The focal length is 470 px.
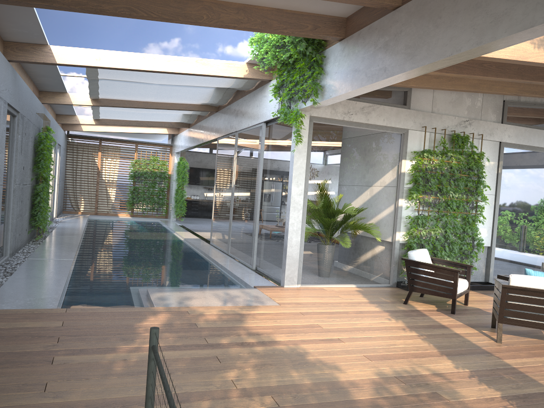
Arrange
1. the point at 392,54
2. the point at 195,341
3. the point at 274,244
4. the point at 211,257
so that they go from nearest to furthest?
the point at 195,341
the point at 392,54
the point at 274,244
the point at 211,257

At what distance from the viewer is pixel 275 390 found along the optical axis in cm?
346

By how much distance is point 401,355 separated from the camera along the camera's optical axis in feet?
14.6

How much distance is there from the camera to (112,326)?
465cm

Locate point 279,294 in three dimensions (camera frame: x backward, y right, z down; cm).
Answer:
(-671, 10, 128)

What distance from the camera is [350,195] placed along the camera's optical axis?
24.9 ft

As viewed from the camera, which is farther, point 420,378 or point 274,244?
point 274,244

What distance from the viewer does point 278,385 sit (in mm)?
3538

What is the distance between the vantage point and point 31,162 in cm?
965

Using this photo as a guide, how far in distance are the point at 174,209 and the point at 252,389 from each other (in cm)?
1539

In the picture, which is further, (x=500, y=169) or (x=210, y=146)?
(x=210, y=146)

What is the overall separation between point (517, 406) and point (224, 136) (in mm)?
8993

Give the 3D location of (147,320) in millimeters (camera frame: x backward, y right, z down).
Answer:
(-4975, -1310, 1226)

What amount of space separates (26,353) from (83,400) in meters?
1.06

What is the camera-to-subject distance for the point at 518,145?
867 centimetres

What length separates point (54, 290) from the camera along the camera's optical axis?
599 cm

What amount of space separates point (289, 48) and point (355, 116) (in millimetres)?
1740

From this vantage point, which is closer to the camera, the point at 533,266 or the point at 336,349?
the point at 336,349

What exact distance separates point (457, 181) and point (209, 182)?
15028 millimetres

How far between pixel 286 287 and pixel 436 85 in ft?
12.9

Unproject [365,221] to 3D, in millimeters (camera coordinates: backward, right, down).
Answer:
(-7697, 1523, 291)

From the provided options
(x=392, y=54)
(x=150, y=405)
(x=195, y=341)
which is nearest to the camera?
(x=150, y=405)

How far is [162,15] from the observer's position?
5.11 meters
